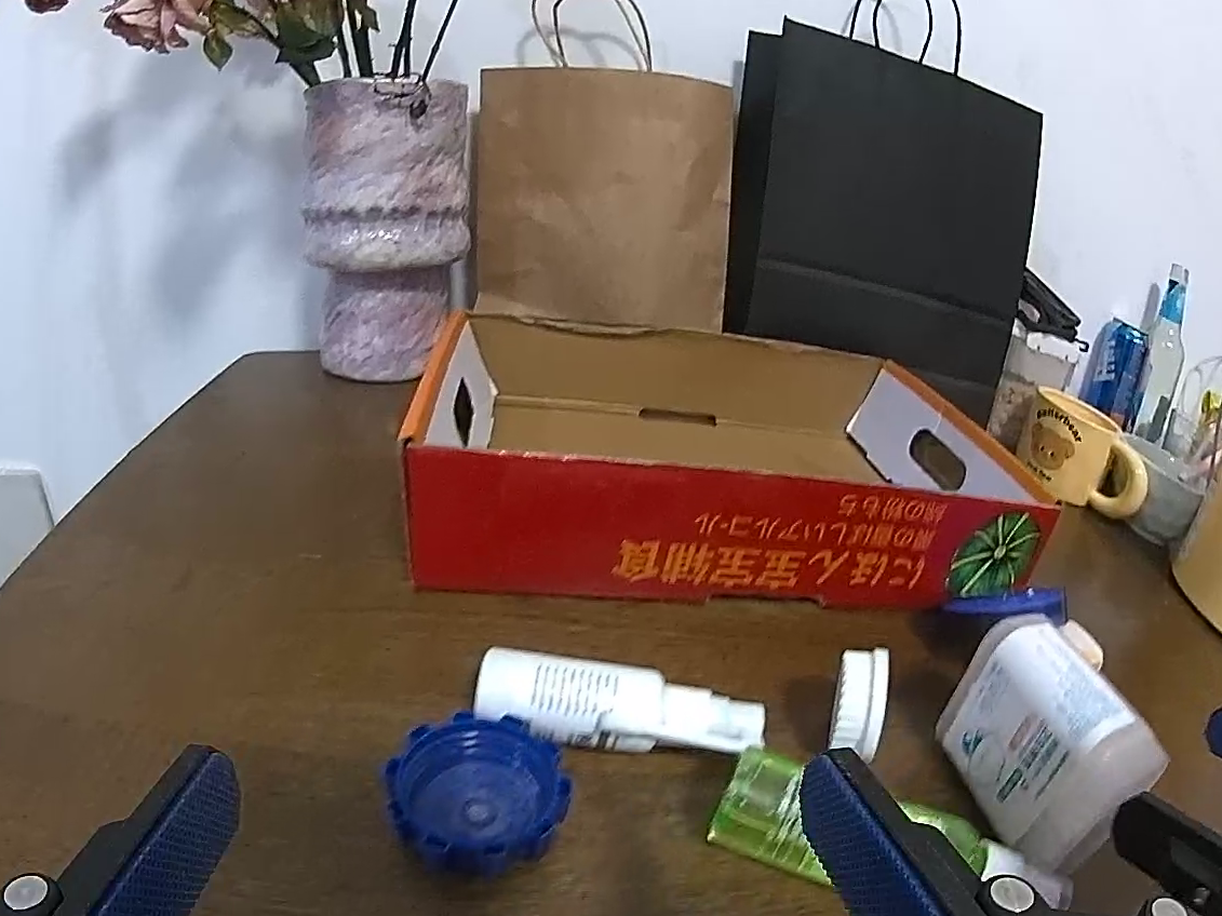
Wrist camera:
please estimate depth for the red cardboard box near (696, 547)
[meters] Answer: 0.270
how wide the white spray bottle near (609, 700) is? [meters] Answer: 0.028
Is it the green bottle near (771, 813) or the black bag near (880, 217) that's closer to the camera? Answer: green bottle
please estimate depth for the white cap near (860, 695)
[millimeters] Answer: 200
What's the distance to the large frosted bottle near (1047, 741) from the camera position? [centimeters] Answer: 15.7
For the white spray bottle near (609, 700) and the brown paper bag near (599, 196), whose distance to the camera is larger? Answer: brown paper bag
